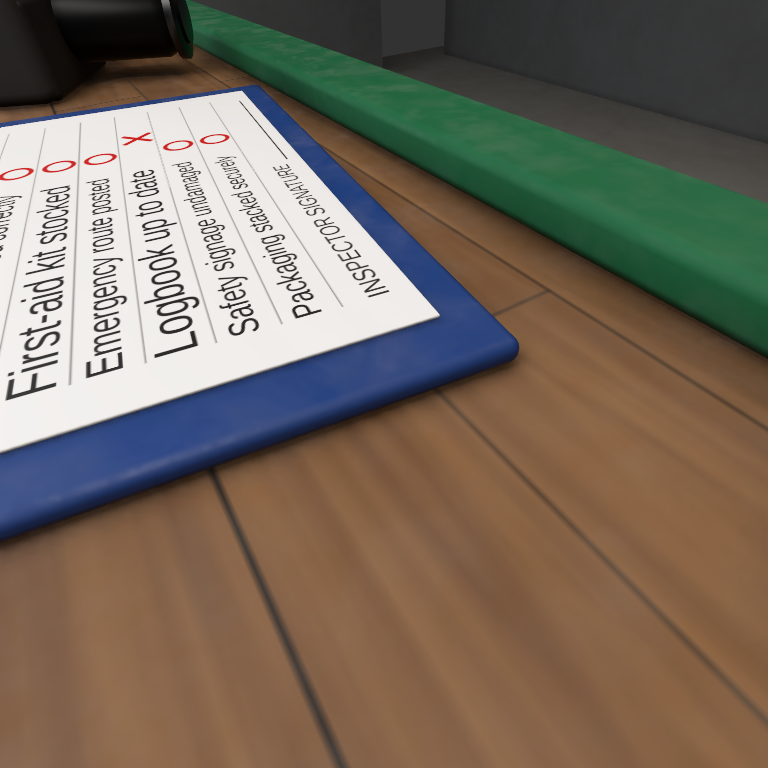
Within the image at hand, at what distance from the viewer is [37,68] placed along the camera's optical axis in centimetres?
71.5

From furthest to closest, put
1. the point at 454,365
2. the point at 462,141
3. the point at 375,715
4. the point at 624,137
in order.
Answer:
the point at 624,137, the point at 462,141, the point at 454,365, the point at 375,715

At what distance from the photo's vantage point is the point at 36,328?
307 mm

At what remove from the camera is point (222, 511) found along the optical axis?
232mm

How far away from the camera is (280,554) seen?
216 mm

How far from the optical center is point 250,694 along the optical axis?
17.8 centimetres

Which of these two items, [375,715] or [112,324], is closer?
[375,715]

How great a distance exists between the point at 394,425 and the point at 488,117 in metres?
0.39

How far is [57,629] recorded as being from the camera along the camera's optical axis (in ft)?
0.65

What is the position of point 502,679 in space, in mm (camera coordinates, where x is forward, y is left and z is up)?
(178, -44, -110)

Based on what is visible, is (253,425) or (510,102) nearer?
(253,425)

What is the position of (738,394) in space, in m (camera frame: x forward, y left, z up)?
(0.273, -0.202, -0.006)

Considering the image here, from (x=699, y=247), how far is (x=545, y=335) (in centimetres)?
10.8

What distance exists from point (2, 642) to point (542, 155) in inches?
18.69

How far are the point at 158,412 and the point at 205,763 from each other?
158mm

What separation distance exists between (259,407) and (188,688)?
0.416 feet

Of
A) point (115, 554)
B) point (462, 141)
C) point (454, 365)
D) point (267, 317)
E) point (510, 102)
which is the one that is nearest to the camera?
point (115, 554)

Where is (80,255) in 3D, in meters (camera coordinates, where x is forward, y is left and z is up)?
(0.371, 0.235, 0.099)

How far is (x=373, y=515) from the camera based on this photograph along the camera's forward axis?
228 millimetres

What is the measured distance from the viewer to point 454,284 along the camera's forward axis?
329 millimetres

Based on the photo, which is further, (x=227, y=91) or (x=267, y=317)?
(x=227, y=91)

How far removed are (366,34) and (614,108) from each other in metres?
2.00

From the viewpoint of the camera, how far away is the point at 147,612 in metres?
0.20
